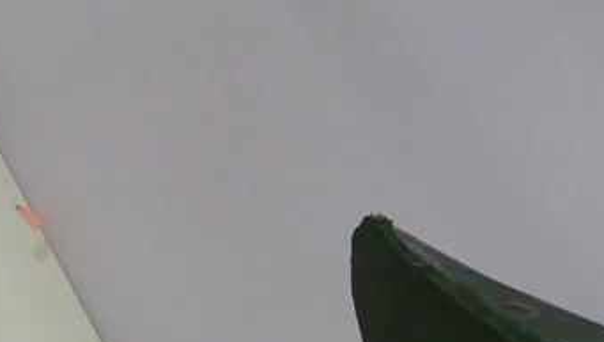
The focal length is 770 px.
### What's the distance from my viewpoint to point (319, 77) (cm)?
I'd say 71.3 cm.

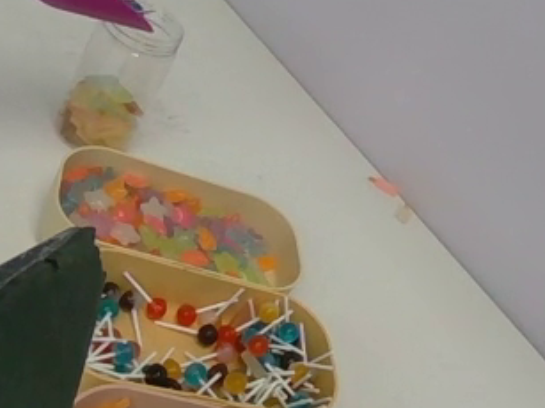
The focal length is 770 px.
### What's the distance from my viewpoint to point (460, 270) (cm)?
I'd say 77.9 cm.

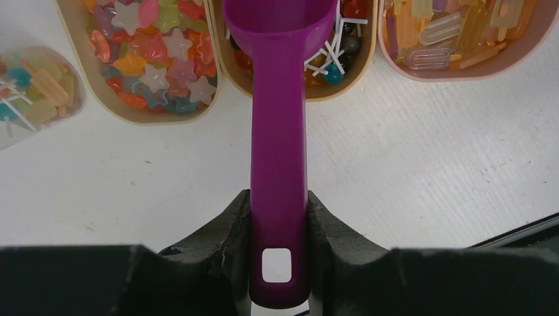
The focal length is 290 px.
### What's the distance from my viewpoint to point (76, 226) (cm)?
I'd say 34.0 cm.

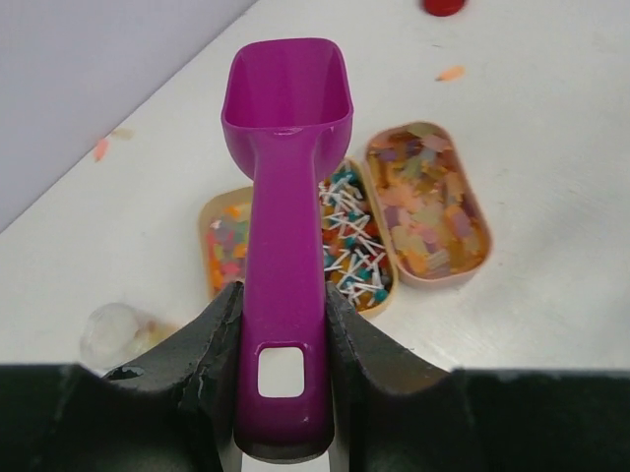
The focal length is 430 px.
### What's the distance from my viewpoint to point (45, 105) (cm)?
I'd say 53.0 cm.

